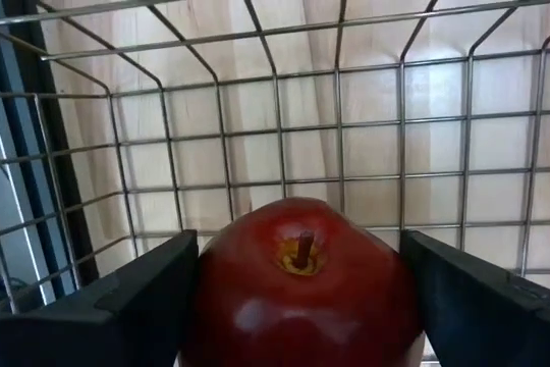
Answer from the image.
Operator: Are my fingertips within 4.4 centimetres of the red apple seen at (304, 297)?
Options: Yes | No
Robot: Yes
